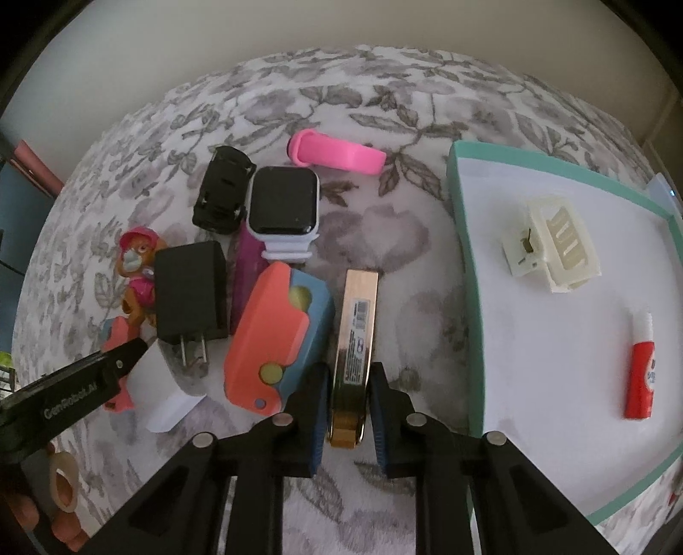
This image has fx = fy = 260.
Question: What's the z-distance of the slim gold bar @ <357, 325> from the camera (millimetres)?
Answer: 116 millimetres.

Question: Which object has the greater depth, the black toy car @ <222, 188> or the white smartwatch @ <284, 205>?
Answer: The black toy car.

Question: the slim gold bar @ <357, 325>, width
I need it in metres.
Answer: 0.016 metres.

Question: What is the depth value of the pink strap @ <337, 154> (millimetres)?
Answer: 119 millimetres.

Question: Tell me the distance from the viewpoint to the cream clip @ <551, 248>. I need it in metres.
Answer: 0.101 metres.

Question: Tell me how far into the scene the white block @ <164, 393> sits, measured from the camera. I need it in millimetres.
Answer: 111 millimetres.

